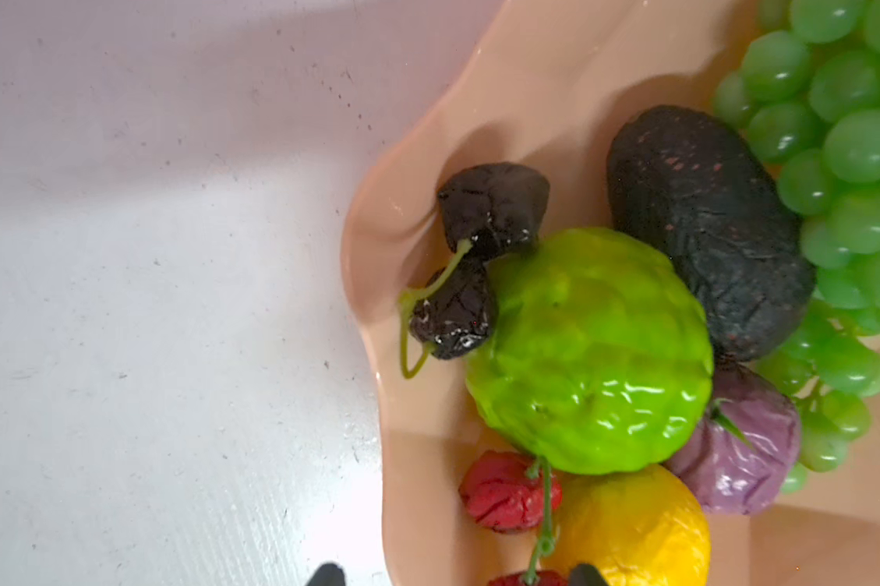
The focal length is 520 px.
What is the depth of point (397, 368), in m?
0.16
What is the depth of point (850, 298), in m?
0.17
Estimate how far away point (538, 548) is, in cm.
15.8
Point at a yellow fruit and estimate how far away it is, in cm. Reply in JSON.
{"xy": [630, 518], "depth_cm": 15.9}
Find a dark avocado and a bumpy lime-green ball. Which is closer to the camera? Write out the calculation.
Dark avocado: pixel (693, 197), depth ≈ 16.6 cm
Bumpy lime-green ball: pixel (588, 375), depth ≈ 14.1 cm
Comparison: 14.1 < 16.6
Closer to the camera: bumpy lime-green ball
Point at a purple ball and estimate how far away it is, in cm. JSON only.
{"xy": [734, 473], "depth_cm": 17.7}
